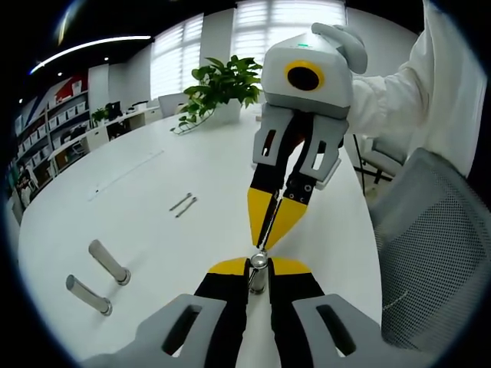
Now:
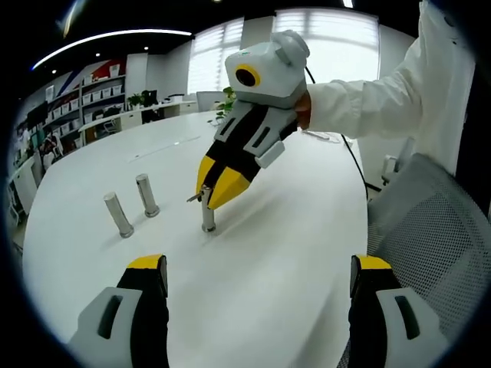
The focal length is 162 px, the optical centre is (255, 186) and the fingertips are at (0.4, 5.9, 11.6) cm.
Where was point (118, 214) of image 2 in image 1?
[87, 297]
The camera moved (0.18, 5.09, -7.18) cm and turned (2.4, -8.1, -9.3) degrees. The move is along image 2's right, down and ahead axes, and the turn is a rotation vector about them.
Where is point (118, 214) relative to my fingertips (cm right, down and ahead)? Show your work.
In image 1: (87, 297)
Lens distortion: too large to triangulate
Depth ≈ 15.2 cm
Right of the camera ≈ -17.8 cm
Down from the camera ≈ 3.6 cm
Offset = (right, down, depth) - fingertips = (-17.8, 3.6, 15.2) - (0.4, 5.9, 11.6) = (-18.2, -2.3, 3.6) cm
Between the fingers? no
